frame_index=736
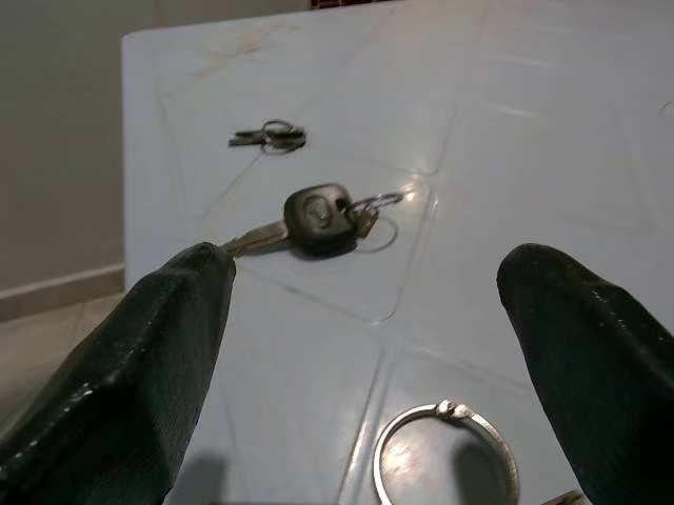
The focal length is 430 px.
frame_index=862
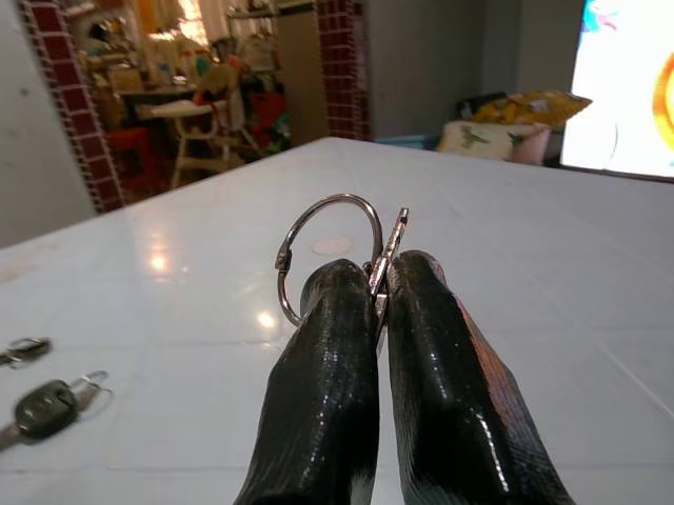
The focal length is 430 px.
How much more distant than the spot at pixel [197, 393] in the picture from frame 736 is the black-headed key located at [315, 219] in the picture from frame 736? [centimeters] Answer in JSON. {"answer_cm": 12.4}
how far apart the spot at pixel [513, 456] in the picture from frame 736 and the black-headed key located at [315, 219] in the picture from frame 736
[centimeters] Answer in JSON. {"answer_cm": 12.4}
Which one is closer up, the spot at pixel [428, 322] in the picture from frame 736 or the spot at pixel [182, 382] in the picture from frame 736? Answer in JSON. {"answer": "spot at pixel [182, 382] in the picture from frame 736"}
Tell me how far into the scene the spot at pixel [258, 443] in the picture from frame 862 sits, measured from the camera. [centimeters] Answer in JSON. {"answer_cm": 6.0}
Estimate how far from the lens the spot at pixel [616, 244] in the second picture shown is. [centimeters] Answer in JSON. {"answer_cm": 43.6}
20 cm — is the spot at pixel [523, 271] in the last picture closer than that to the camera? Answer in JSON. {"answer": false}
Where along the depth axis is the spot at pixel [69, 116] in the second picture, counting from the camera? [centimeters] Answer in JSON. {"answer_cm": 92.5}
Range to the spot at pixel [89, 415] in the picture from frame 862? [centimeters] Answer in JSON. {"answer_cm": 29.3}
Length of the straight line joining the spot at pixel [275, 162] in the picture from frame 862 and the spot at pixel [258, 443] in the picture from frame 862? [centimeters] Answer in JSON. {"answer_cm": 85.2}
